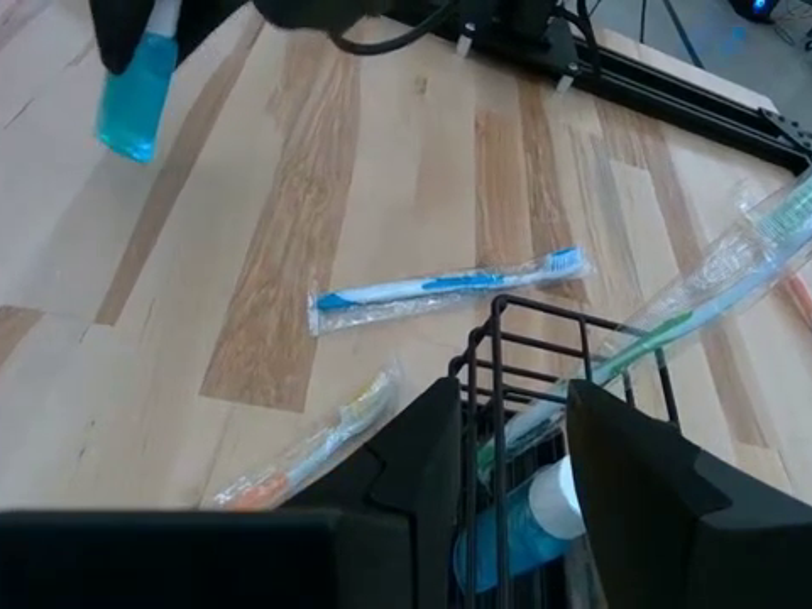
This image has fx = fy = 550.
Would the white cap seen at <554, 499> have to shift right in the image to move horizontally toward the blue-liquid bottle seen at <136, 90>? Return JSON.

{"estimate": "no"}

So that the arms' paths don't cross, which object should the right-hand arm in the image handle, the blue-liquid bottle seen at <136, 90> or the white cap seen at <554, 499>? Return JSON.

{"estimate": "the white cap"}

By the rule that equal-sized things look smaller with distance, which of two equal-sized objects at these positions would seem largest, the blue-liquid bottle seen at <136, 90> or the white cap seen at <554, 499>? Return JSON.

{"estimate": "the white cap"}

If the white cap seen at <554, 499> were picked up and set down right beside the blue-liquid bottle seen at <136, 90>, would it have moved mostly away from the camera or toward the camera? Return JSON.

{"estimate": "away from the camera"}

